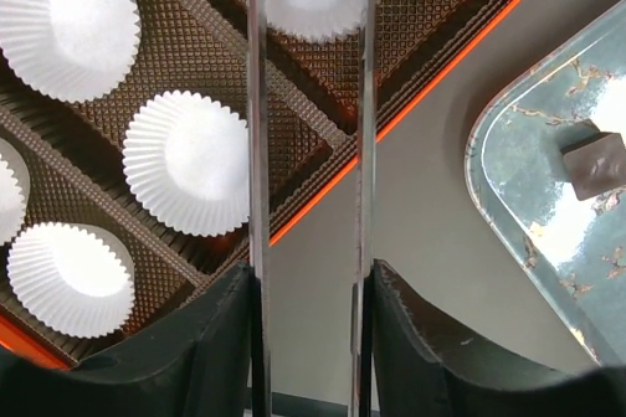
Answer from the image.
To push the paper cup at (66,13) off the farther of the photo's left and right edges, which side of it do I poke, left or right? Left.
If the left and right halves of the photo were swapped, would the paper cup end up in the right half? Yes.
